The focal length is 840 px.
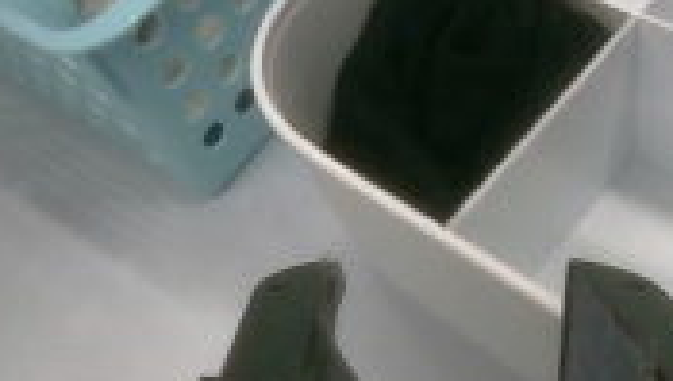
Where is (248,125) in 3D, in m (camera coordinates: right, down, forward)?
(-0.027, -0.020, 0.268)

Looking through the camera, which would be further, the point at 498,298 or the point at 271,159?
the point at 271,159

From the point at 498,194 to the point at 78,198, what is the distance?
0.165 m

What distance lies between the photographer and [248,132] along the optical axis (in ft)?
0.885

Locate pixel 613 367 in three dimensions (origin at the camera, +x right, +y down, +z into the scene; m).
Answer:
(0.029, 0.019, 0.085)

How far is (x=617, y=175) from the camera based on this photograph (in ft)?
0.754

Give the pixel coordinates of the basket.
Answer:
(117,59)

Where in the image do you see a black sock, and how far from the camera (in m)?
(451, 51), 0.193 m

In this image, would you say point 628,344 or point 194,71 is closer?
point 628,344

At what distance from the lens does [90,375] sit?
0.258m

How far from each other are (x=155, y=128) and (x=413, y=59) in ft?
0.275

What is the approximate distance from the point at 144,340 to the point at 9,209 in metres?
0.084

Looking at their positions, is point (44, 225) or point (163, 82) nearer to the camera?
point (163, 82)

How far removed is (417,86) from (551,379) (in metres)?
0.076

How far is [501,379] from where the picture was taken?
21.2 centimetres

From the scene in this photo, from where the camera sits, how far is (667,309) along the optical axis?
3.41 inches

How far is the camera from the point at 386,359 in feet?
0.742

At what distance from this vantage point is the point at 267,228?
0.262 meters

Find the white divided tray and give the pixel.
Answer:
[367,255]

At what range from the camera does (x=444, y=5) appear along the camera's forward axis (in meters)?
0.196
